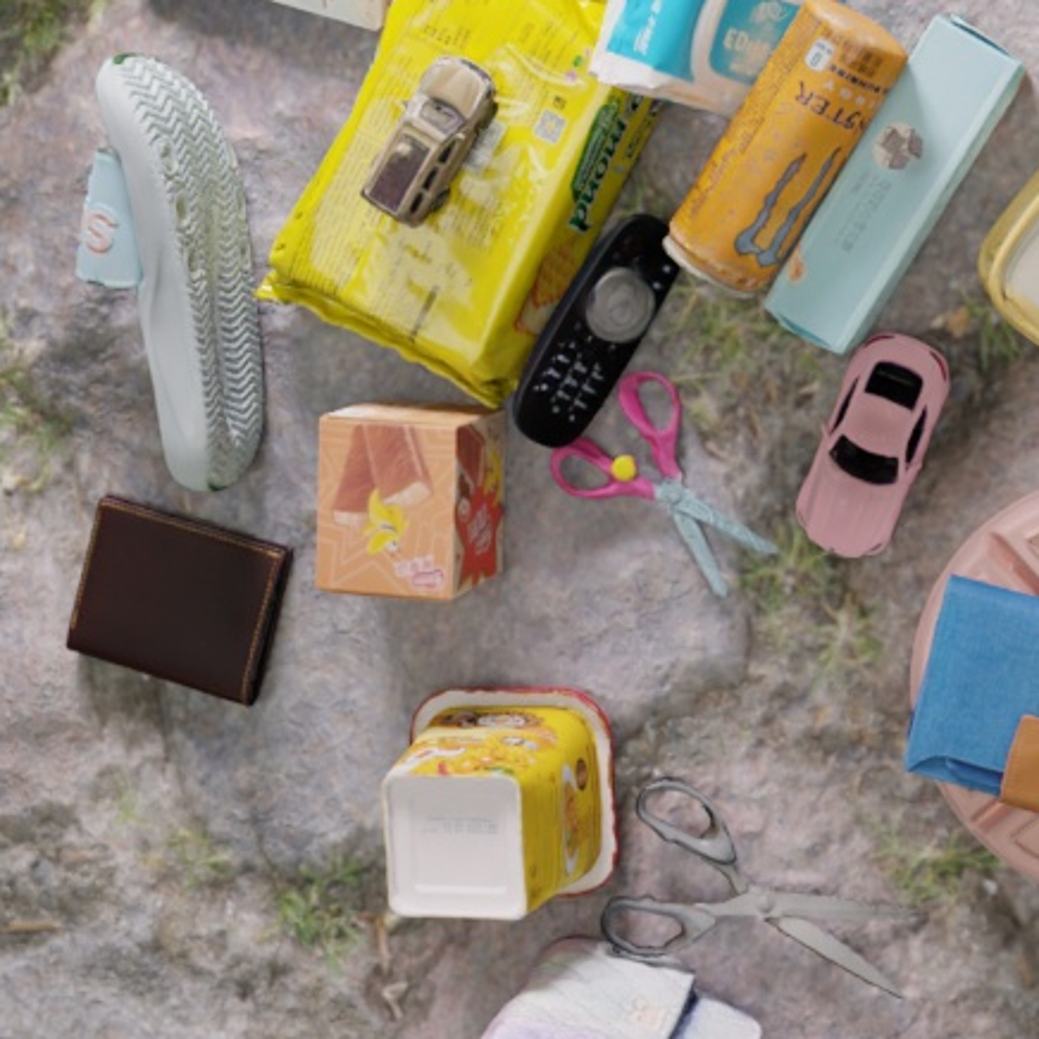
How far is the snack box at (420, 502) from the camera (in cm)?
117.7
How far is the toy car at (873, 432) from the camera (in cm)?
114.1
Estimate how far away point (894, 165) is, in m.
1.083
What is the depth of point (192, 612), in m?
1.248
